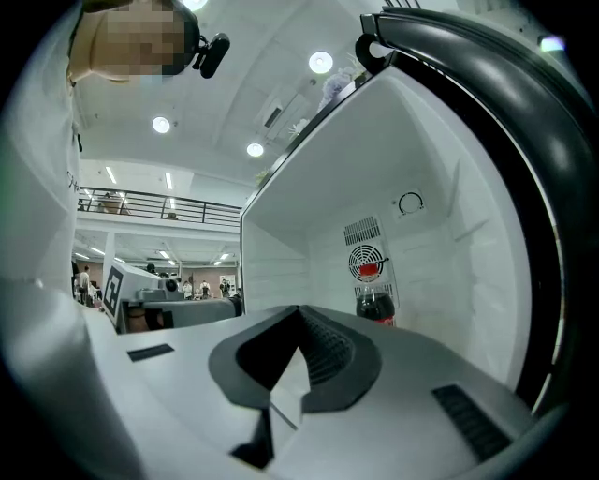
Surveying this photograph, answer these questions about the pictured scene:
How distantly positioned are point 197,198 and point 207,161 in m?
1.126

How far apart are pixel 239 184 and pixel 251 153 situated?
108.5cm

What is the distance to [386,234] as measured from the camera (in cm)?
27.0

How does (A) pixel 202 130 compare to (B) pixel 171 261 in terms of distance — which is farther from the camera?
(B) pixel 171 261

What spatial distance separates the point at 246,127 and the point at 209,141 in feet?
3.285

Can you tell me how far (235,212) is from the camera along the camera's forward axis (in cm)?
432.0

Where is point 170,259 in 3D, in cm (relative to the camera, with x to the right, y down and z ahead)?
(-404.9, 72.5, 350.2)

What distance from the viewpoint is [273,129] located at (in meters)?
3.048

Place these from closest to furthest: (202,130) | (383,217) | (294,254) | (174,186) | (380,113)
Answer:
1. (380,113)
2. (383,217)
3. (294,254)
4. (202,130)
5. (174,186)

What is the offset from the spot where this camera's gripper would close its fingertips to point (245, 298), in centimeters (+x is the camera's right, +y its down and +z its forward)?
(-11.3, 8.6, 18.2)

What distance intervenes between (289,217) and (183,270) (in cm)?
490.6

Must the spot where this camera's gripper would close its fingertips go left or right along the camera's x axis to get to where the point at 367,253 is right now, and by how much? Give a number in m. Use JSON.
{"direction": "right", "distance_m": 0.158}

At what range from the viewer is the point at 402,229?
0.245 m

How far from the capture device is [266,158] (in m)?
3.666

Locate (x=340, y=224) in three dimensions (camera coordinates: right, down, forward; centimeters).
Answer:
(10.7, -3.1, 36.4)

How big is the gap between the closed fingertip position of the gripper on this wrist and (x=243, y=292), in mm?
231

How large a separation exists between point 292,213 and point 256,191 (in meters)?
0.108

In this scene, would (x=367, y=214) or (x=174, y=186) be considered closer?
(x=367, y=214)

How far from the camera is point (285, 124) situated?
2961 mm

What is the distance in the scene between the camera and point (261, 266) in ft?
1.094

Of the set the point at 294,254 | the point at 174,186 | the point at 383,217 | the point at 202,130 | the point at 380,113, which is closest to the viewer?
the point at 380,113

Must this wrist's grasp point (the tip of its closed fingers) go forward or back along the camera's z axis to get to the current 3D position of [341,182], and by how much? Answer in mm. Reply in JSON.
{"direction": "forward", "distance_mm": 137}

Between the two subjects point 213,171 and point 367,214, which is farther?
point 213,171

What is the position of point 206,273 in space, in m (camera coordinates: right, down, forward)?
(-2.975, 1.184, 3.955)

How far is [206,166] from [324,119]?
4.458 meters

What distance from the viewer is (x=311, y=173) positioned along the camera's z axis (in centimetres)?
21.7

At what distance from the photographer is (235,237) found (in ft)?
13.705
